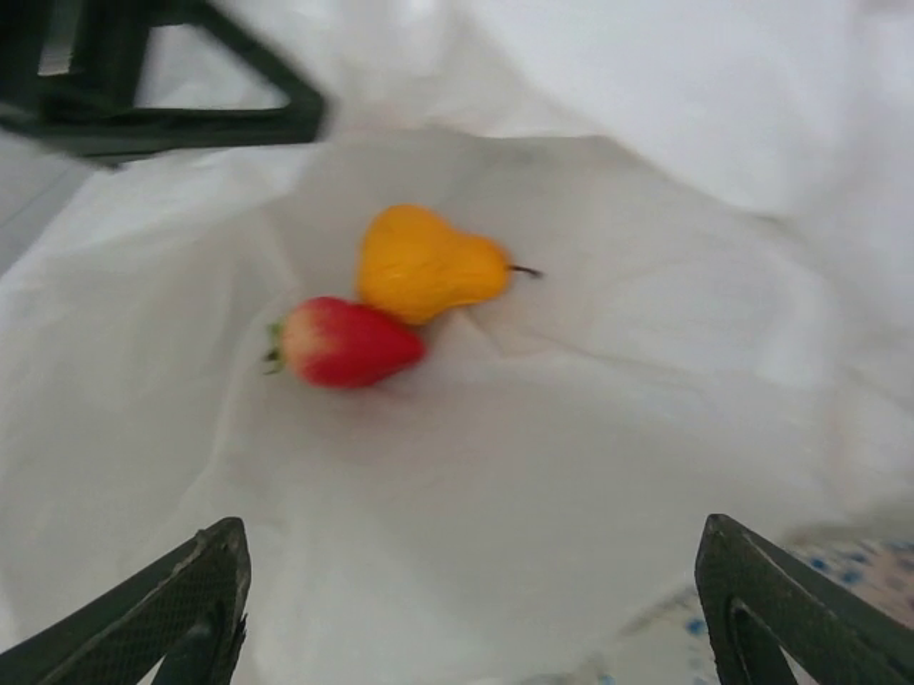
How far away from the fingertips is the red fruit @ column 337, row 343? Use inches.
8.3
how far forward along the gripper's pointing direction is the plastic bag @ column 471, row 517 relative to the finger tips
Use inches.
5.1
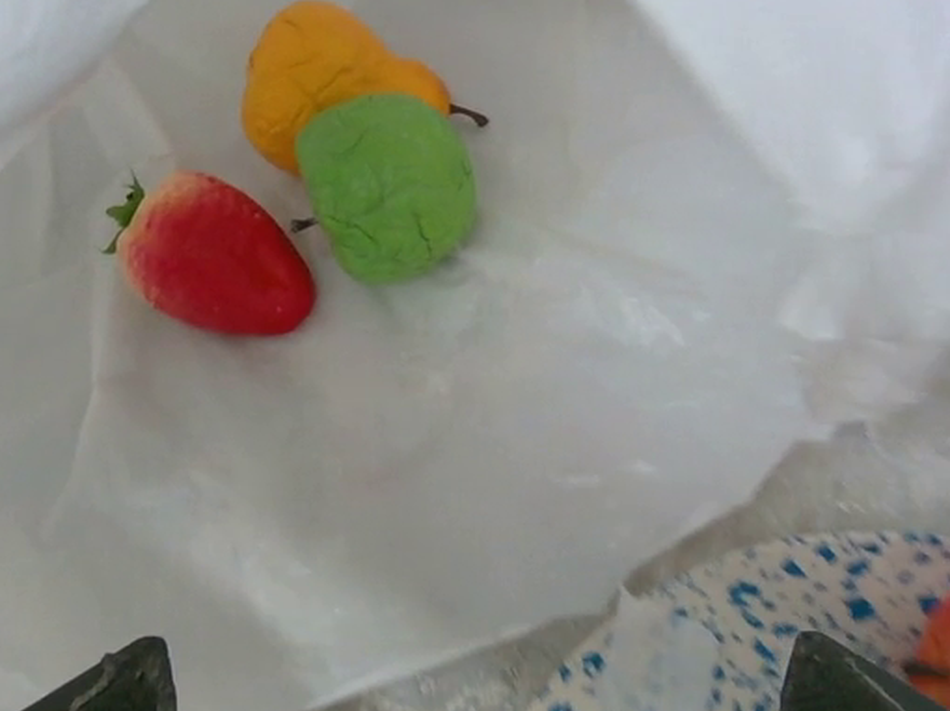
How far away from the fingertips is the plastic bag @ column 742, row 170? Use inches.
10.5
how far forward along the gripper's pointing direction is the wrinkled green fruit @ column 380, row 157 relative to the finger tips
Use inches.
7.5
